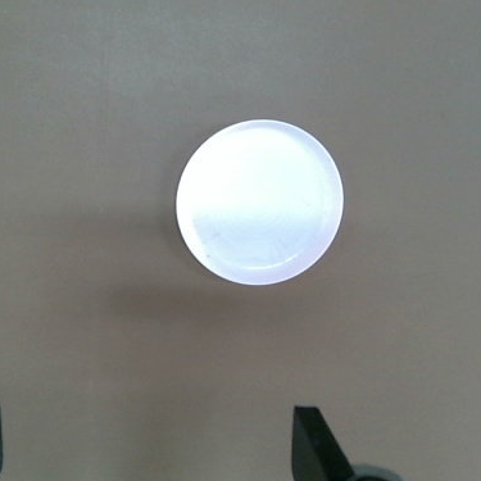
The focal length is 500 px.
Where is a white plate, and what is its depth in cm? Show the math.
Pixel: (259, 202)
Endpoints: (176, 202), (343, 202)
Apparent size = 343 − 176 = 167 px
Physical size ≈ 18.6 cm
Distance = focal length × physical size / apparent size = 500 × 18.6 / 167 = 55.7 cm
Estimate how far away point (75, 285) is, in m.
0.586
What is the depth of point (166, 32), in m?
0.527
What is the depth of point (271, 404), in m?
0.623
